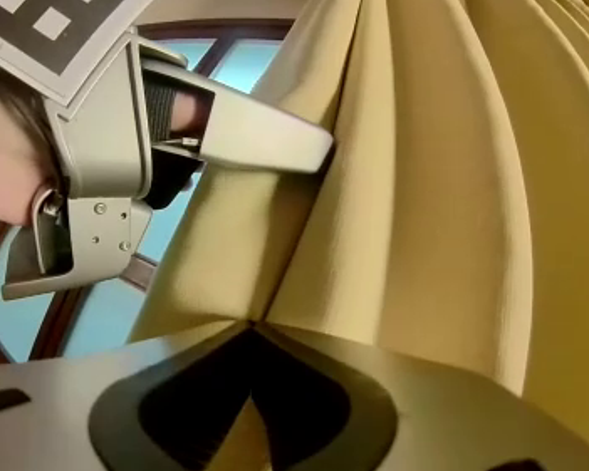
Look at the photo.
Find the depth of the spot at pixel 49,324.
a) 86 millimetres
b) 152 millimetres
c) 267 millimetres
c
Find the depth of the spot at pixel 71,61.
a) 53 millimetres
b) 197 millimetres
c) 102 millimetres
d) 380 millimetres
a
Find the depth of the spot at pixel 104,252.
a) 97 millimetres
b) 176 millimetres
a
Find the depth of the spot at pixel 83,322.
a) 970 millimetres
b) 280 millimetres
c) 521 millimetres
b
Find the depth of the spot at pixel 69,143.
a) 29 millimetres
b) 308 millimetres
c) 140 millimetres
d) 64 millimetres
d
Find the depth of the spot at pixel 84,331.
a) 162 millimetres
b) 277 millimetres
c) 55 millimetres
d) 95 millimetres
b
